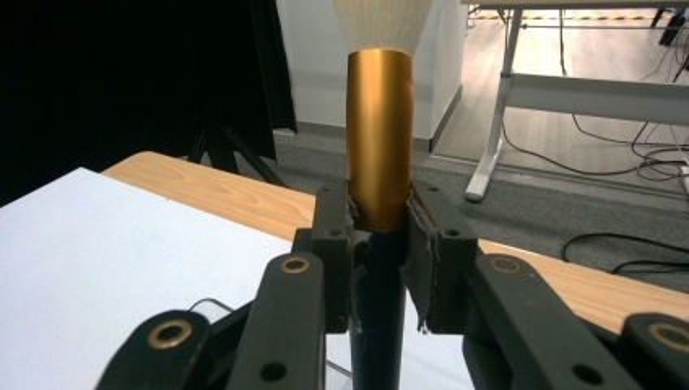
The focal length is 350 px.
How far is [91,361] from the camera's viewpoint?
0.896 feet

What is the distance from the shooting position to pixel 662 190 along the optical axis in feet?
4.80

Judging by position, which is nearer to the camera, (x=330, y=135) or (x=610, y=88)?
(x=610, y=88)

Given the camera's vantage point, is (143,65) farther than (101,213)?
Yes

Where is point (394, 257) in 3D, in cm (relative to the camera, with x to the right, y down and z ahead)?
(1.4, 1.7, 10.0)

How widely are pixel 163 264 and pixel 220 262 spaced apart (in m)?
0.06

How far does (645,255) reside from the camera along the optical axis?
119.7 centimetres

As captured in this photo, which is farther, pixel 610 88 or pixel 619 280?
pixel 610 88

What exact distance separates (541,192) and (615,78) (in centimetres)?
171.4

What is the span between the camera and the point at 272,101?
6.378ft

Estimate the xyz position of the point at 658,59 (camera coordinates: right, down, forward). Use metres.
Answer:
(2.524, -1.091, 2.803)

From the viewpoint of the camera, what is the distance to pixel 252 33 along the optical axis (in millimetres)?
1197

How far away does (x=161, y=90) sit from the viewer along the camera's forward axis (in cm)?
119.8

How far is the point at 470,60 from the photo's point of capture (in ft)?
10.02

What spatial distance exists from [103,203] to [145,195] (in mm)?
52

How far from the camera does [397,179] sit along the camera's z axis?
96mm

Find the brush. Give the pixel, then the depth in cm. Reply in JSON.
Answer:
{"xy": [379, 138], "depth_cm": 9.3}

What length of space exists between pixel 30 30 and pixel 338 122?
132.9 centimetres
